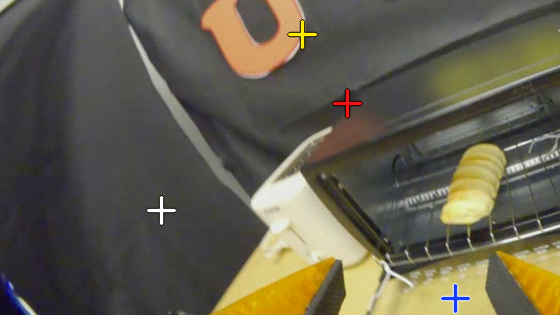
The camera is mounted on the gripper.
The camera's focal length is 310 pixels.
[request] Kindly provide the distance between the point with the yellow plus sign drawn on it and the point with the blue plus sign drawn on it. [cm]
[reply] approx. 65.1 centimetres
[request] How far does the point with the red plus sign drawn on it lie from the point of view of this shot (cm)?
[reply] approx. 66.1 centimetres
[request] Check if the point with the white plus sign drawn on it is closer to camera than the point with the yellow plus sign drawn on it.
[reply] nope
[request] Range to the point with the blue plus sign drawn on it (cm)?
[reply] approx. 22.8 centimetres
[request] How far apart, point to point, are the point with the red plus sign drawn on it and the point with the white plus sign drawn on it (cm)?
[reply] approx. 59.6 centimetres
